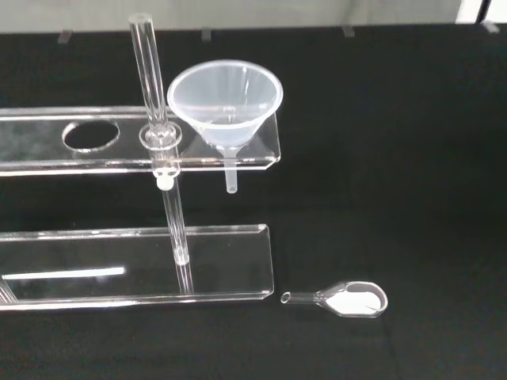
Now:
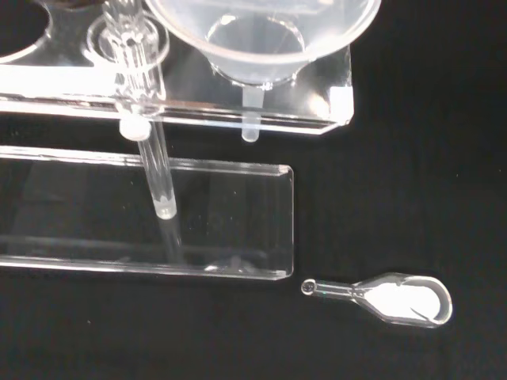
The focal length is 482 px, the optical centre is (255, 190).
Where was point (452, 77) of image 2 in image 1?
[375, 159]
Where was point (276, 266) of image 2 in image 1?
[261, 288]
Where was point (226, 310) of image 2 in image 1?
[228, 321]
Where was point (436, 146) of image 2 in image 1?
[367, 203]
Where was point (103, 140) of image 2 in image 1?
[136, 222]
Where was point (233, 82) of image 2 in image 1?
[217, 147]
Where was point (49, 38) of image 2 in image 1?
[118, 138]
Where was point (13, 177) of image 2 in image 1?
[73, 250]
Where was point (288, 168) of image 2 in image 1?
[265, 225]
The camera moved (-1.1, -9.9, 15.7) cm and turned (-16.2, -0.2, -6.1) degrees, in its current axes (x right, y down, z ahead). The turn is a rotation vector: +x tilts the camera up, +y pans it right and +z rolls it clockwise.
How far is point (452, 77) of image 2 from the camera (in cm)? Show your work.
In image 1: (375, 159)
Lens distortion: small
Corrected for the turn = (375, 159) rotated by (16.2, 0.2, 6.1) degrees = (394, 30)
Parallax in x = 394 - 452 = -58 px
Pixels from centre = 394 - 255 = 139 px
Depth = (focal length × move right - pixels from centre × move ahead) / parallax = (482 × (-1.1) - 139 × 15.7) / (-58) = (-530.2 - 2182.3) / (-58) = -2712.5 / (-58) = 46.8 cm
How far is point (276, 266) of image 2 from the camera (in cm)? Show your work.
In image 1: (261, 288)
Lens distortion: small
Corrected for the turn = (261, 288) rotated by (16.2, 0.2, 6.1) degrees = (260, 151)
Parallax in y = 151 - 266 = -115 px
Pixels from centre = 151 - 190 = -39 px
Depth = (focal length × move down - pixels from centre × move ahead) / parallax = (482 × (-9.9) - (-39) × 15.7) / (-115) = (-4771.8 - (-612.3)) / (-115) = -4159.5 / (-115) = 36.2 cm
